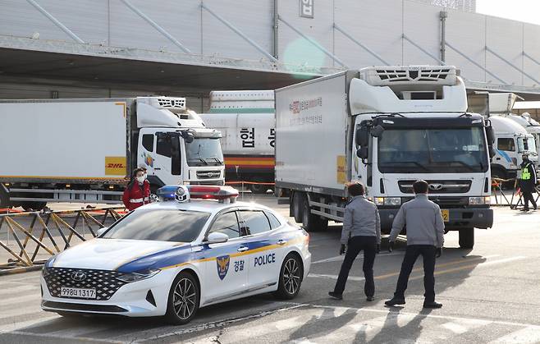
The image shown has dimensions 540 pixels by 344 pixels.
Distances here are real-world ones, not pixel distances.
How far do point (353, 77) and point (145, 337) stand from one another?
1098 cm

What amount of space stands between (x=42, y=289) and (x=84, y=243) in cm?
90

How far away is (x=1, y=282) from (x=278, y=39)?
40.2m

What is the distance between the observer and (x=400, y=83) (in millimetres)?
19375

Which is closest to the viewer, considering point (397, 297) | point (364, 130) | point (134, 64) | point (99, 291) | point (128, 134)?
point (99, 291)

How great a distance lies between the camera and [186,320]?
1059 centimetres

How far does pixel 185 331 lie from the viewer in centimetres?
1017

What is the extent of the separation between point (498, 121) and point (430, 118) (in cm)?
2743

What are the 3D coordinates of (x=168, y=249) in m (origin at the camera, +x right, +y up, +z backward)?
(-1.16, -0.89, -10.70)

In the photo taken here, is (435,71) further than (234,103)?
No

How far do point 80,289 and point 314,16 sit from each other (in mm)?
47392

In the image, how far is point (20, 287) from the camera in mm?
14266

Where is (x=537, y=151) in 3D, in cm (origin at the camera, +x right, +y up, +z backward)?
(1354, 104, -4706)

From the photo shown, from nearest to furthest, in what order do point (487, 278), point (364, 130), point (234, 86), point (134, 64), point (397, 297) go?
point (397, 297) → point (487, 278) → point (364, 130) → point (134, 64) → point (234, 86)

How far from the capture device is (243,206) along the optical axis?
40.3ft

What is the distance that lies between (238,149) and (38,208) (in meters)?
11.9

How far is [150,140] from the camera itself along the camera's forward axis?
93.0 feet

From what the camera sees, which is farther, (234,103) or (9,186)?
(234,103)

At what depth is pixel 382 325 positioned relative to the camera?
1062 centimetres

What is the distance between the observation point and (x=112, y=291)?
1005 centimetres

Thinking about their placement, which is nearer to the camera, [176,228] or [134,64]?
[176,228]

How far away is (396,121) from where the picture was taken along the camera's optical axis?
18.5 metres

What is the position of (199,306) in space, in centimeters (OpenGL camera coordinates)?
(-83, -157, -1086)
